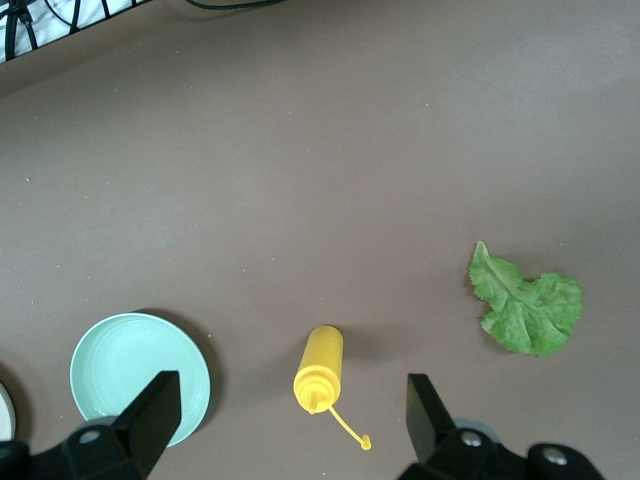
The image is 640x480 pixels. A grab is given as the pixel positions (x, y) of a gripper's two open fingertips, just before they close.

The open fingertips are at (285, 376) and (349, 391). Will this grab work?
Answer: Yes

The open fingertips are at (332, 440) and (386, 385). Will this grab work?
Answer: No

